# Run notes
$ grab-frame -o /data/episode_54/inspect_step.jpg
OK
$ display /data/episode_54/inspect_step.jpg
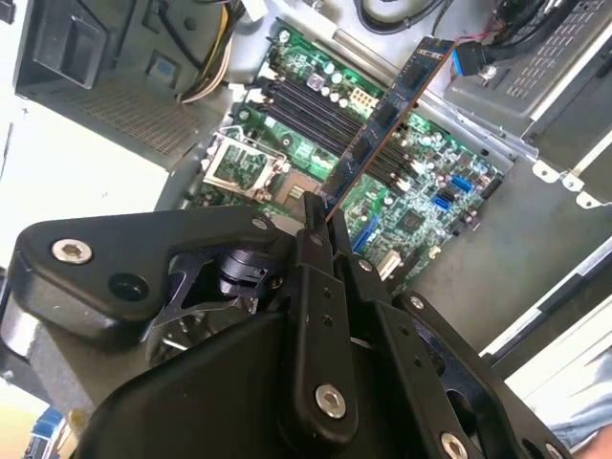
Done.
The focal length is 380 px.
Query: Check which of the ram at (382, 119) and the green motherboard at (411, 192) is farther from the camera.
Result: The green motherboard
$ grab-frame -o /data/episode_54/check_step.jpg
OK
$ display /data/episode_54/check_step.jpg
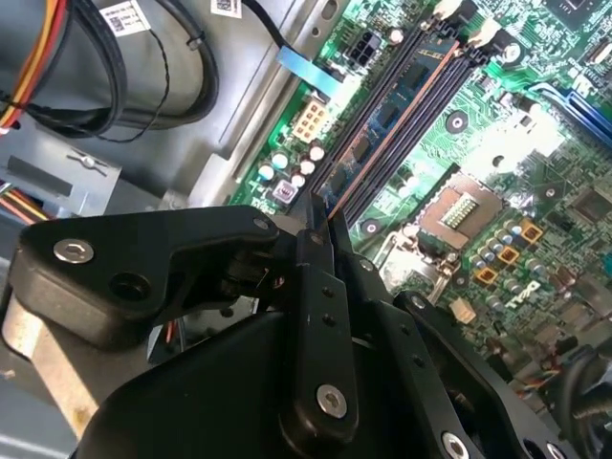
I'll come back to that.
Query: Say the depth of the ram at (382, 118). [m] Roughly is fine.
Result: Approximately 0.19 m
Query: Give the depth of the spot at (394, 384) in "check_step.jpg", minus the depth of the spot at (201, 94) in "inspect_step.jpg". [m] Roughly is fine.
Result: -0.24 m
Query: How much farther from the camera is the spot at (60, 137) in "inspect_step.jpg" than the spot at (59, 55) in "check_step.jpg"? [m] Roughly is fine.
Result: 0.06 m
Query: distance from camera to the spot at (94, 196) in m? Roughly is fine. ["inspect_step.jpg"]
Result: Approximately 0.21 m
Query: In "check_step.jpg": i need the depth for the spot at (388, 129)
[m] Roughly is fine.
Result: Approximately 0.18 m
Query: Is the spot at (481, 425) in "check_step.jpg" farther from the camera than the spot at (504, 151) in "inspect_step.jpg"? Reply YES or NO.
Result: NO
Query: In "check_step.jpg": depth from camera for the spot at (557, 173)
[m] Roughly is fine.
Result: Approximately 0.21 m
